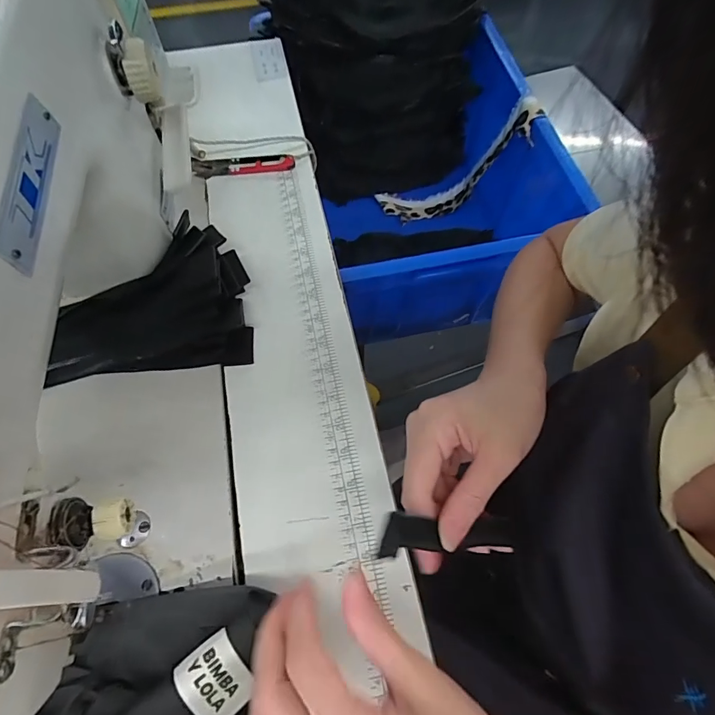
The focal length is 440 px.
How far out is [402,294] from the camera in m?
0.527

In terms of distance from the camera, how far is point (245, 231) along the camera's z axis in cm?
42.9

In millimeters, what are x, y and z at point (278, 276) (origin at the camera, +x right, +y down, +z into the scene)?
(-74, -75, 406)

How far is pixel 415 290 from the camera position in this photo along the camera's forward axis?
525mm

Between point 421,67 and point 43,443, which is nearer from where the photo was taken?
point 43,443

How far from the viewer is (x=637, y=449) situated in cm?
27.2

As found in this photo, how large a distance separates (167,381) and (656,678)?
0.390m

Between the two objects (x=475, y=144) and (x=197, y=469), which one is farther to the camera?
(x=475, y=144)

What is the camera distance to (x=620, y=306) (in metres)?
0.302

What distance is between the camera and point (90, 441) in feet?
1.109

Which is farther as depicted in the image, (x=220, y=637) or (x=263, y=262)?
(x=263, y=262)

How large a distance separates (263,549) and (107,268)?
27.2cm

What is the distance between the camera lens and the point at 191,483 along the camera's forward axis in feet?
1.066

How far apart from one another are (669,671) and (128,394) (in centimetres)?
41.1

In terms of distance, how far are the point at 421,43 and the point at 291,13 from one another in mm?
178

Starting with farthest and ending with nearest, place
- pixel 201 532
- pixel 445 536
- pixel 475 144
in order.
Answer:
1. pixel 475 144
2. pixel 201 532
3. pixel 445 536

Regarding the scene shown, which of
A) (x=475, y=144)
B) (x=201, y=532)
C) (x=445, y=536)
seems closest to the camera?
(x=445, y=536)

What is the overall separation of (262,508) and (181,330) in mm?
156

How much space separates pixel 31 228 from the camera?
0.668ft

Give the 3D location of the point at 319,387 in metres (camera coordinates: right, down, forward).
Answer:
(-0.032, 0.024, 0.359)

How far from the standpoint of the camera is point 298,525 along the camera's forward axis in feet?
1.029

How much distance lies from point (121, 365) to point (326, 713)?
0.964ft

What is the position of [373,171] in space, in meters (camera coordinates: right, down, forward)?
(0.027, -0.324, 0.763)
